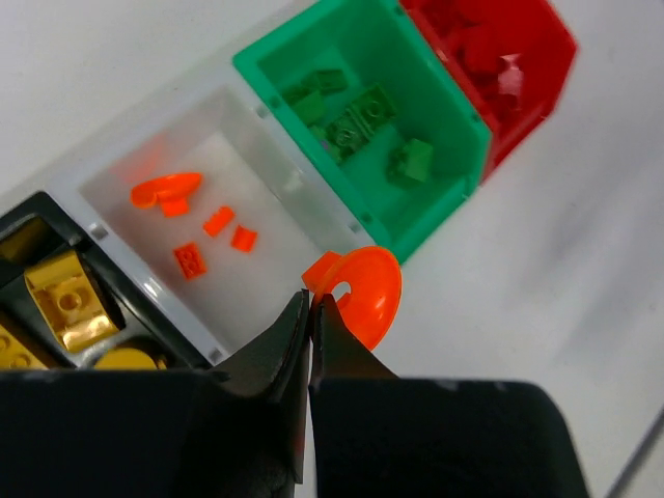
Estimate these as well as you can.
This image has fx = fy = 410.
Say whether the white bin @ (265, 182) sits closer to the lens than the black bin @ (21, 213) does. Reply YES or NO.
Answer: NO.
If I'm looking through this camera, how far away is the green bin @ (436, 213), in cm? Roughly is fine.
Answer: 31 cm.
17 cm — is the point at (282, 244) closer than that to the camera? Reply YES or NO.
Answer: NO.
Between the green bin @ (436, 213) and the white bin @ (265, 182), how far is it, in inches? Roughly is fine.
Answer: 5 in.
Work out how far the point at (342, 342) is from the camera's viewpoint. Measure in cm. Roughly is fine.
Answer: 9 cm.
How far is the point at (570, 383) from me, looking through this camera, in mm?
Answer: 406 mm.
